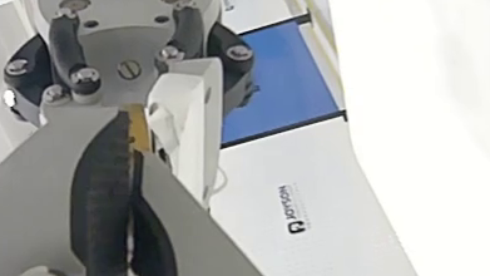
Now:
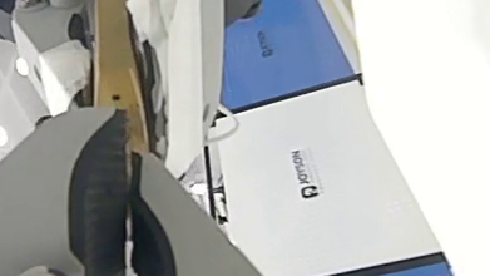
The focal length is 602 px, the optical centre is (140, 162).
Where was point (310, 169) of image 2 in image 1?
[296, 205]
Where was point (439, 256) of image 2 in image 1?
out of view
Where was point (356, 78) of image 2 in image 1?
[341, 114]
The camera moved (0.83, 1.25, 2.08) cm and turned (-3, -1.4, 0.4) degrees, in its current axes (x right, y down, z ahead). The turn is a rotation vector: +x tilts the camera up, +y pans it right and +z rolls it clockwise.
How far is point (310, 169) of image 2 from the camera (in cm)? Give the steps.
In image 1: (296, 205)
Lens distortion: small
Corrected for the turn = (296, 205) rotated by (3, 1.4, -0.4) degrees = (312, 172)
Parallax in y = 172 − 169 = 3 px, too small to triangulate
Depth ≈ 318.5 cm
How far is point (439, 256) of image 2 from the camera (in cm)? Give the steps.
In image 1: out of view, so can't triangulate
Depth ≈ 254.3 cm
